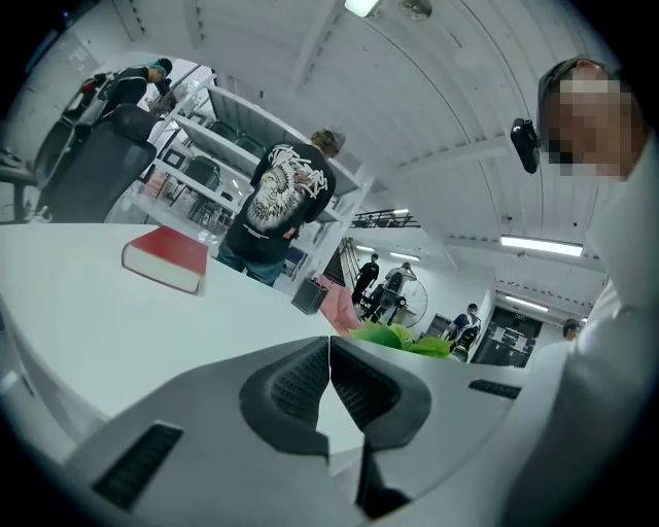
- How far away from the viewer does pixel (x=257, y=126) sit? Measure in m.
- Maybe 1.249 m.
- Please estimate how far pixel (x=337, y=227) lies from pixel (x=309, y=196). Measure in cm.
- Around 102.8 cm, point to point.
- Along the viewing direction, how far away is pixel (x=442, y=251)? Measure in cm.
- Looks like 359.8 cm.
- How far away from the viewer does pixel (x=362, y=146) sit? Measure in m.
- About 2.169 m from the camera.
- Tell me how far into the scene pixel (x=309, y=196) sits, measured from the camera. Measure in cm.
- Approximately 82.8 cm.
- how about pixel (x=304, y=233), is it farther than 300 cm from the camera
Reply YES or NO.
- NO
